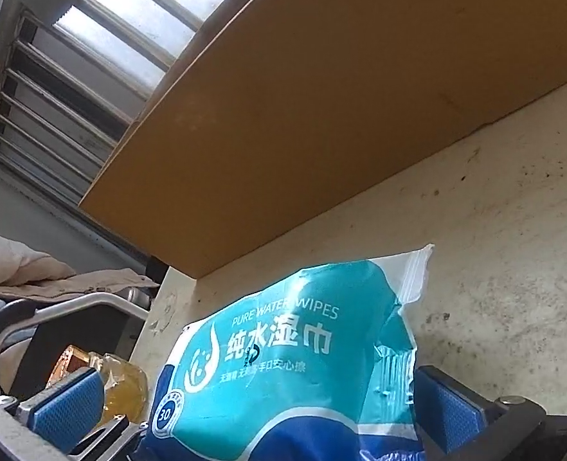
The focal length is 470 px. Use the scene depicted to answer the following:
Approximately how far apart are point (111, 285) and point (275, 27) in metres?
0.720

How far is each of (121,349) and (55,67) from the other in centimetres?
67.4

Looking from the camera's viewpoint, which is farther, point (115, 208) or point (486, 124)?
point (115, 208)

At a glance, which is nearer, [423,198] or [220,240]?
[423,198]

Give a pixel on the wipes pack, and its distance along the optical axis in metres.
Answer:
[293, 377], 0.098 metres

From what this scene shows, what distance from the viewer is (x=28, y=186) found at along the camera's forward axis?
1.456 metres

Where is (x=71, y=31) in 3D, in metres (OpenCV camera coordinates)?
(-0.429, -0.416, 0.859)

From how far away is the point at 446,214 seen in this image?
188 mm

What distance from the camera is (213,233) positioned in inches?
12.16

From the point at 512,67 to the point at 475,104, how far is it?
2.5 cm

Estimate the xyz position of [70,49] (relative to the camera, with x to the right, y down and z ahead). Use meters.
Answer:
(-0.449, -0.393, 0.901)

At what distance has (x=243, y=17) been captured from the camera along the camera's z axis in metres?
0.182

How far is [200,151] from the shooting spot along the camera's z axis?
252 millimetres

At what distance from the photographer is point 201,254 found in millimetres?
331

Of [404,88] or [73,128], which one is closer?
[404,88]

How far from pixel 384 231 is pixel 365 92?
62 mm

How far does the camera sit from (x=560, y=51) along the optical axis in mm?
155

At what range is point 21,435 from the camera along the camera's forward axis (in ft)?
0.223
